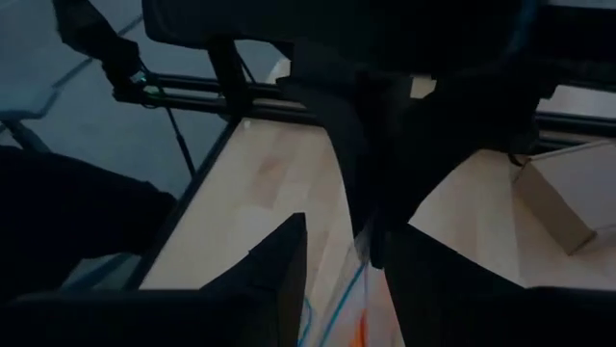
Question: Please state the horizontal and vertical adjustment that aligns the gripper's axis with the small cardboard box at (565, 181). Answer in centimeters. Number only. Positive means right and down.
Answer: (27.3, 7.3)

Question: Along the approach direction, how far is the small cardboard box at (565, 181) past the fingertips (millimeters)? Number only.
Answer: 225

